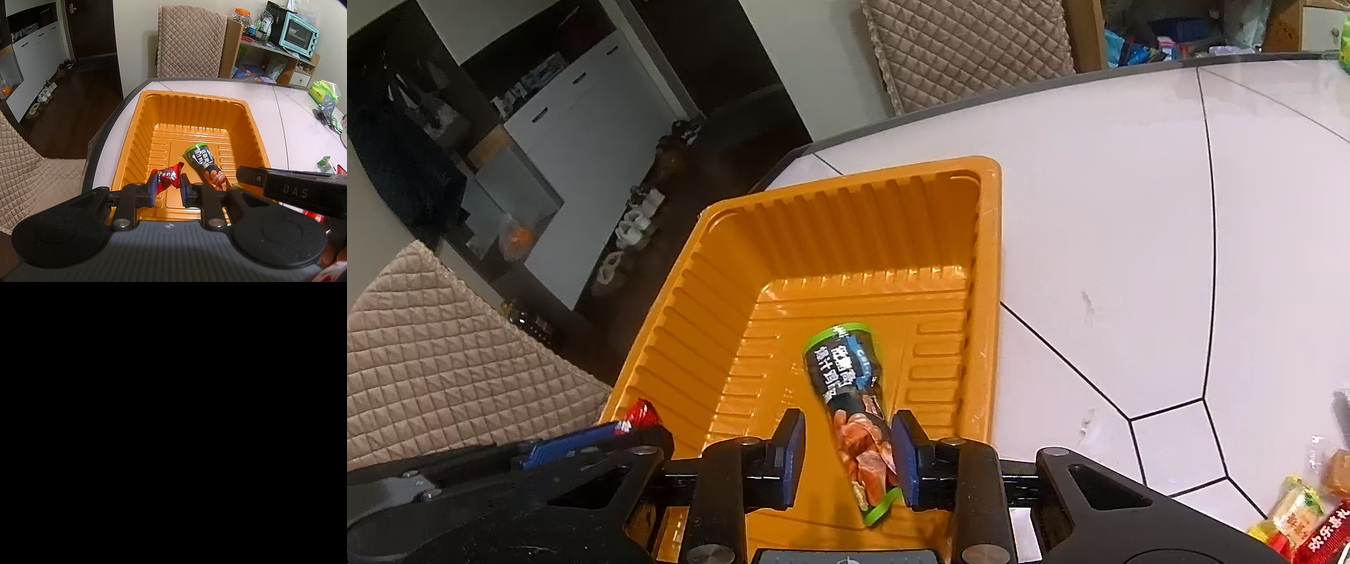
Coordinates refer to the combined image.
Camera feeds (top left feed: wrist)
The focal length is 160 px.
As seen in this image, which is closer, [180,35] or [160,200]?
[160,200]

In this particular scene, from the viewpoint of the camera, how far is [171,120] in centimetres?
33.3

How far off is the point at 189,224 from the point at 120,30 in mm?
1295

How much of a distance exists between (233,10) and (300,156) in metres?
1.181

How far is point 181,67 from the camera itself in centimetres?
101.8

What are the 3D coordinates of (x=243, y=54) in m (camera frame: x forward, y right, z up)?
(1.185, 0.654, 0.727)

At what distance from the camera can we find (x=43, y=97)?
151.4cm

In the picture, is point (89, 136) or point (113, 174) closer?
point (113, 174)

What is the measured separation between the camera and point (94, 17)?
184.3cm

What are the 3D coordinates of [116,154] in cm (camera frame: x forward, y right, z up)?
(28.9, -9.8, -3.2)

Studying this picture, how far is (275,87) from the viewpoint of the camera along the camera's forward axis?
0.511 metres

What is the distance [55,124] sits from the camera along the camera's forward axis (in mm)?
1343

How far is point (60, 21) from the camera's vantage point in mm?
1663

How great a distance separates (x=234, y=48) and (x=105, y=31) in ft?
7.257

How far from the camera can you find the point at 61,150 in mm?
1157

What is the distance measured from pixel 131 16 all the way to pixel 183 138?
3.578 ft

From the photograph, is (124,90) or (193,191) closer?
(193,191)
